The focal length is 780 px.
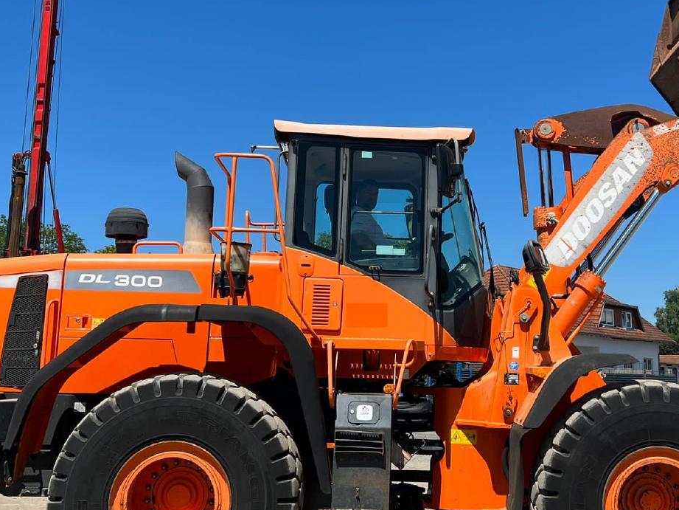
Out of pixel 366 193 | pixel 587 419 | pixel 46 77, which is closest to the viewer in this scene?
pixel 587 419

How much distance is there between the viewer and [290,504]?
5105mm

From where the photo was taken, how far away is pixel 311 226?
19.4 ft

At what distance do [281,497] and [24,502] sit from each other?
5986 millimetres

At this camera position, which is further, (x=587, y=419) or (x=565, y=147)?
(x=565, y=147)

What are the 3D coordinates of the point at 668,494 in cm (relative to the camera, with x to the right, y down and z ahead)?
(217, 158, 502)

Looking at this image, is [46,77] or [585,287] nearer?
[585,287]

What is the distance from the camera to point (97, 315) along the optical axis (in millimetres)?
6184

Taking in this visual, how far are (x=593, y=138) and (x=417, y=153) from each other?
5.01 feet

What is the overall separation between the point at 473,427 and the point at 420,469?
69 cm

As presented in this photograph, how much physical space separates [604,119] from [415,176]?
1.70 m

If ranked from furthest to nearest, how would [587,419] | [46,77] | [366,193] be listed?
[46,77] > [366,193] > [587,419]

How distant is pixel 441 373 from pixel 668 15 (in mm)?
3625

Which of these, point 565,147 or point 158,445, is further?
point 565,147

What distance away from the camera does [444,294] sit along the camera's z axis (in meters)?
5.85

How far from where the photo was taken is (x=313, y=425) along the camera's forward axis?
5317 millimetres

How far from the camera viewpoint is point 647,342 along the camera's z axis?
4340cm

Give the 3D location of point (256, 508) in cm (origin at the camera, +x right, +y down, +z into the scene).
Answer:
(-52, 161, 510)

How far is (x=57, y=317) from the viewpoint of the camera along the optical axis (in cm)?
619

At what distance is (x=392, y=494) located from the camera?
5833 millimetres

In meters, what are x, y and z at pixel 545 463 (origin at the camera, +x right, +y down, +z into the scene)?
(1.34, 1.35, 4.98)

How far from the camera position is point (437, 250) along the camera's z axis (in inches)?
229

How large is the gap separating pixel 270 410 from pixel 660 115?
12.4 feet
